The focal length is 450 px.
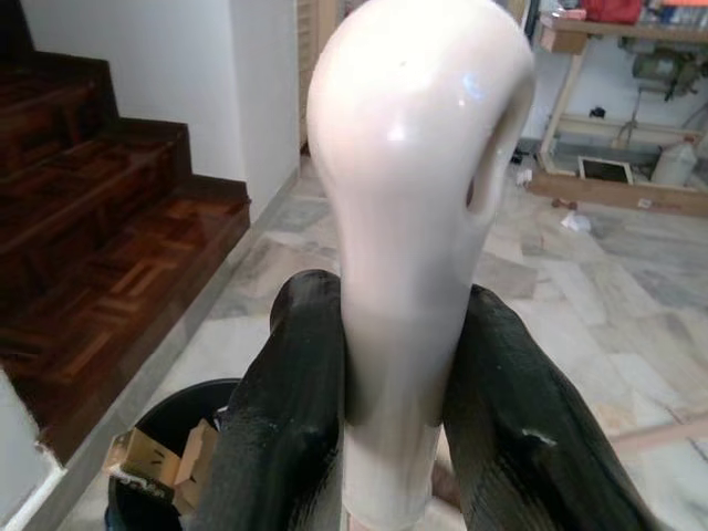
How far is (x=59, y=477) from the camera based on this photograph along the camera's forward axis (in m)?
0.747

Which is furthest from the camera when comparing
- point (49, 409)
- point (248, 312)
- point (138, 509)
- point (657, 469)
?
point (248, 312)

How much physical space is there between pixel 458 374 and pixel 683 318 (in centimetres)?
153.7

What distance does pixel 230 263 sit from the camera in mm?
1287

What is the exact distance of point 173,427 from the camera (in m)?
0.681

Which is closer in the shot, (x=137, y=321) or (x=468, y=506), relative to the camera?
(x=468, y=506)

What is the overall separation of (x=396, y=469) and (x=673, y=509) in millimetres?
1046

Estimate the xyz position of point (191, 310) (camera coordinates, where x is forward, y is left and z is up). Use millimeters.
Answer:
(1097, 408, -110)

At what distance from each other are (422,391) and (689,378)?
133.6 centimetres

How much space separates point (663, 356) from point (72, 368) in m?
1.362

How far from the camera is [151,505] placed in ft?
1.966

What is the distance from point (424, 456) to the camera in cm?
9.1

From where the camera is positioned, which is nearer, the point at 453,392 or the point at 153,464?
the point at 453,392

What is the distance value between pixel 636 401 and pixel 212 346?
1009mm

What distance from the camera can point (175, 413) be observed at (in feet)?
2.242

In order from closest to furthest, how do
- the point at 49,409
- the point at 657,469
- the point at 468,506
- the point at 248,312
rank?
the point at 468,506 < the point at 49,409 < the point at 657,469 < the point at 248,312

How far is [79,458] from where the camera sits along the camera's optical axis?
30.93 inches

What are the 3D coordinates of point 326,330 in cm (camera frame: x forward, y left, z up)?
(7.1, 0.5, -1.0)

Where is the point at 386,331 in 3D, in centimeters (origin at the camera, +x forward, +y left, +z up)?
(6.9, -0.4, -1.0)

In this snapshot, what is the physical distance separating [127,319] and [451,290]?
0.986 meters

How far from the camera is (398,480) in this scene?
0.093 m

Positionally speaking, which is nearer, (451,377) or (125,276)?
(451,377)

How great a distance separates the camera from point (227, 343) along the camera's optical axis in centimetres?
110.4
